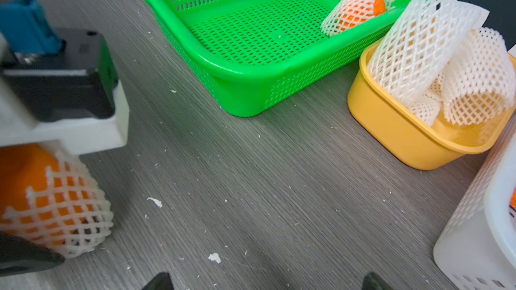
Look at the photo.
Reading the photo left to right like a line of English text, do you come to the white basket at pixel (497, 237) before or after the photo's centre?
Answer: After.
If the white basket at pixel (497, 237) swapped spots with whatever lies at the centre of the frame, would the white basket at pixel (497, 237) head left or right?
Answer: Left.
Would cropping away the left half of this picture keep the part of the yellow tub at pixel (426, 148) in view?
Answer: Yes.
